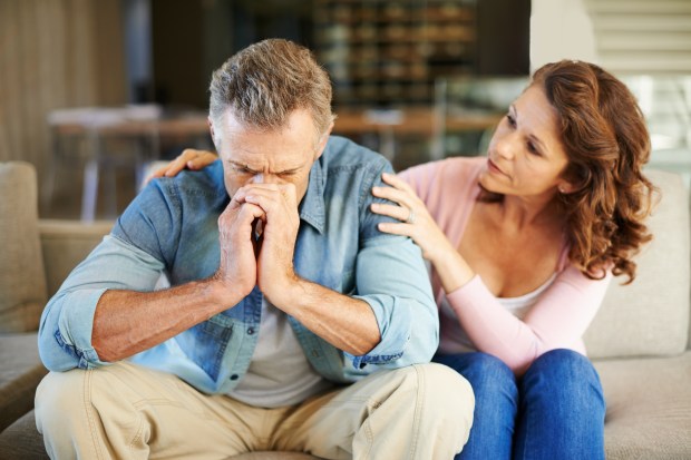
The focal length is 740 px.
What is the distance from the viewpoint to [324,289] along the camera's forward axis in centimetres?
133

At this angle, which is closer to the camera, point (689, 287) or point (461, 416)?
point (461, 416)

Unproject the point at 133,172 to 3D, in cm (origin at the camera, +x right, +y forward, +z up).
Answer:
(-236, 824, 64)

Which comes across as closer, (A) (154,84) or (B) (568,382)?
(B) (568,382)

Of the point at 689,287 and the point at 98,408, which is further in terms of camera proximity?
the point at 689,287

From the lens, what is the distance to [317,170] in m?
1.53

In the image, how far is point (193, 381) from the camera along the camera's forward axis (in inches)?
59.1

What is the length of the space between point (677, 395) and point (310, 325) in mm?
895

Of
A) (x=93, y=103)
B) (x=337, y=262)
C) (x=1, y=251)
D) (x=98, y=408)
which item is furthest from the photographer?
(x=93, y=103)

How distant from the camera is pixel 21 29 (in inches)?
271

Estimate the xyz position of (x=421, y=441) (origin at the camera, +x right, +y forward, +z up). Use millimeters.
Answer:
(128, 1247, -356)

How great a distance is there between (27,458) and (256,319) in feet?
1.67

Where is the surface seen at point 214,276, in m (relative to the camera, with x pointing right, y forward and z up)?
(-0.23, 1.31, -0.08)

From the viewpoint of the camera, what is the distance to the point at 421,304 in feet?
4.52

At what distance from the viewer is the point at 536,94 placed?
1626 millimetres

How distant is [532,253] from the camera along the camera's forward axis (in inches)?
68.2

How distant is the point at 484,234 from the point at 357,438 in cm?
66

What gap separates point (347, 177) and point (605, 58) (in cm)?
160

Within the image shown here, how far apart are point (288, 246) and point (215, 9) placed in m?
9.50

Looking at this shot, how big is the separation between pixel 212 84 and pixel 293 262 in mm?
378

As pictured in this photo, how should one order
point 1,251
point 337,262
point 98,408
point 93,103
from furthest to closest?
1. point 93,103
2. point 1,251
3. point 337,262
4. point 98,408

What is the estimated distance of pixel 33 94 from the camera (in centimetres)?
719

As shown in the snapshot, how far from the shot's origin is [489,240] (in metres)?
1.77
